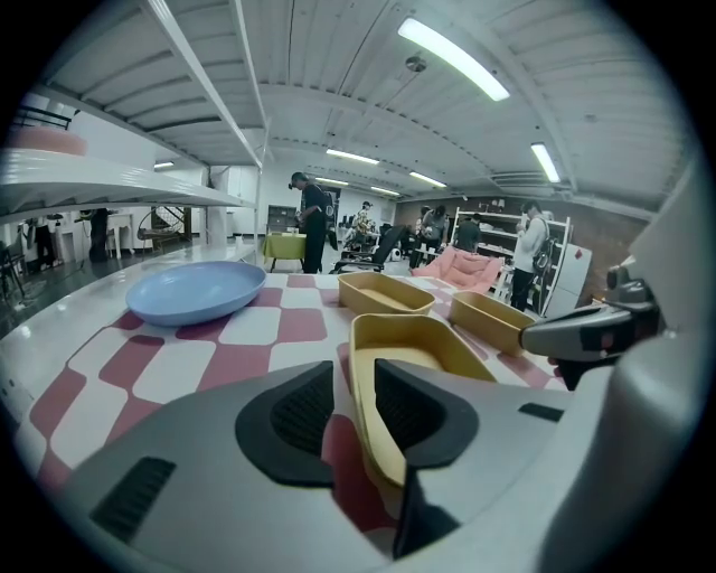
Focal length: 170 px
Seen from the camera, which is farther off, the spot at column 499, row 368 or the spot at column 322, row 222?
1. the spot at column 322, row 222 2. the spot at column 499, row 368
1
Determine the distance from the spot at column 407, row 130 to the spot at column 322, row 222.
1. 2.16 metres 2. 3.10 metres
1
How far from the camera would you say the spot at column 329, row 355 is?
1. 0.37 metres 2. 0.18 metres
2
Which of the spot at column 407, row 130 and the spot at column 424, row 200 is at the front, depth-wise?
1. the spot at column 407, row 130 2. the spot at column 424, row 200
1
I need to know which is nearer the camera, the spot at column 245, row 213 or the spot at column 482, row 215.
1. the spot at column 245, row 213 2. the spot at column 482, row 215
2
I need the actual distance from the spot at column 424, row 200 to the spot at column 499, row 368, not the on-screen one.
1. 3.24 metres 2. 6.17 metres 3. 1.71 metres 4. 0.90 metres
2
